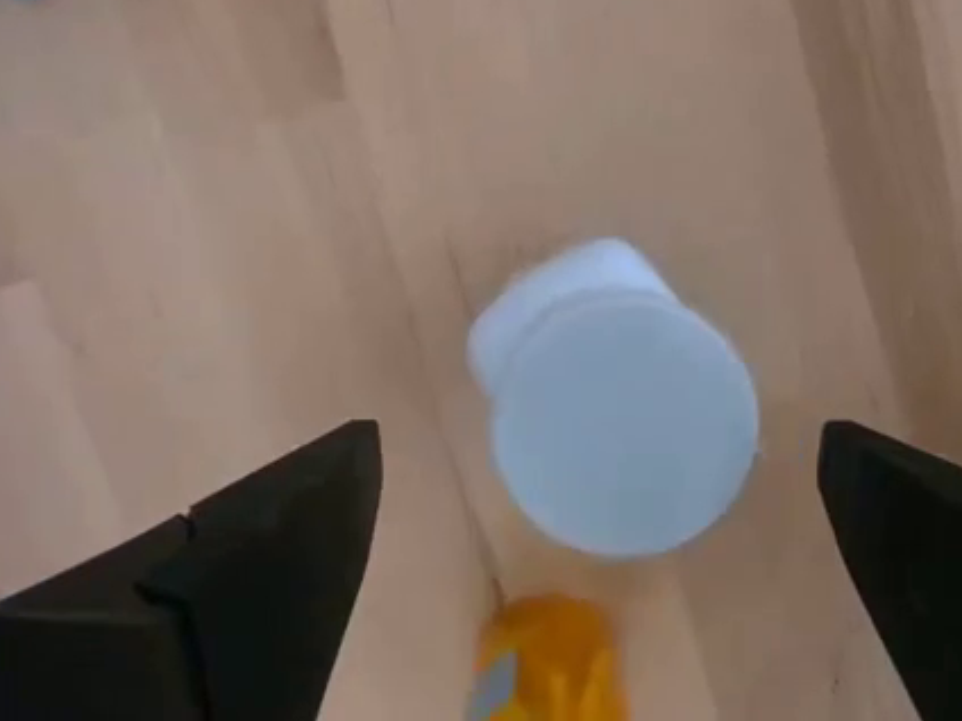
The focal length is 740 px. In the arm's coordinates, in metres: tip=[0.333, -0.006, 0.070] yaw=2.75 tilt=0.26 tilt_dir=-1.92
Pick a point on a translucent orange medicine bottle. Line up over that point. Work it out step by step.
Translucent orange medicine bottle: at (547, 683)
Going straight down, the gripper lands at: (610, 446)
Gap right in the image ≈ -0.009 m
Gap up in the image ≈ -0.065 m
Image right, in the arm's axes = (cos(yaw), sin(yaw)) = (cos(2.75), sin(2.75)) = (-0.924, 0.382)
Image up, in the arm's axes = (-sin(yaw), cos(yaw)) = (-0.382, -0.924)
Move = gap right * image right + gap up * image up = -0.009 * (-0.924, 0.382) + (-0.065) * (-0.382, -0.924) = (0.033, 0.057) m
Goal = tip + move = (0.333, -0.006) + (0.033, 0.057) = (0.366, 0.051) m
Distance to move = sqrt(0.033^2 + 0.057^2) = 0.066 m
Lined up before moving (within 0.02 m)? 0.066 >= 0.02, so no
